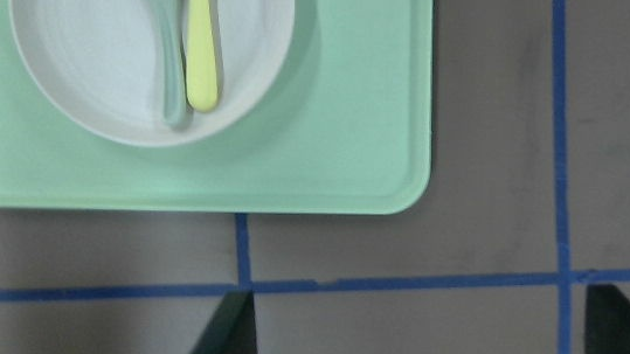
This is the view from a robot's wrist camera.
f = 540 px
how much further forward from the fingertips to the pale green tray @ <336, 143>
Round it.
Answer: 25 centimeters
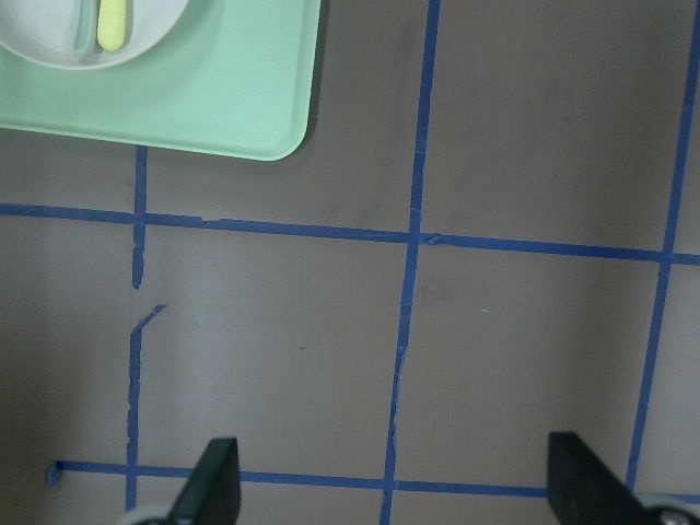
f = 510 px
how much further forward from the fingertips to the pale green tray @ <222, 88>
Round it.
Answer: 29 centimeters
